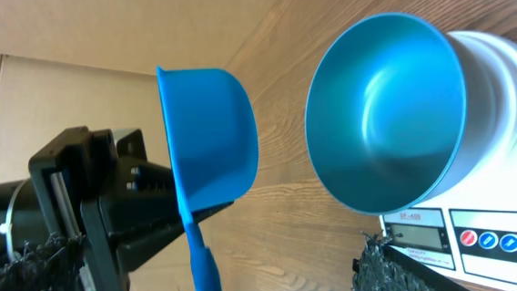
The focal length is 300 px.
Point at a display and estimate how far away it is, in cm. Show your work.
Location: (422, 236)
Edge pixels: (393, 234), (439, 238)
Size in the image = sqrt((439 - 393)^2 + (238 - 234)^2) = 46 px
True size: about 4.4 cm
Depth = focal length * true size / size in the image = 300 * 4.4 / 46 = 28.7 cm
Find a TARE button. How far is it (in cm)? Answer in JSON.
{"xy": [487, 239], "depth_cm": 23.6}
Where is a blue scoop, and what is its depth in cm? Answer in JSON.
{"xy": [208, 115], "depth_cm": 13.9}
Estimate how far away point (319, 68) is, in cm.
30.8
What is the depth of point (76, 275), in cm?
9.2
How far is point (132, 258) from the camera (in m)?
0.159
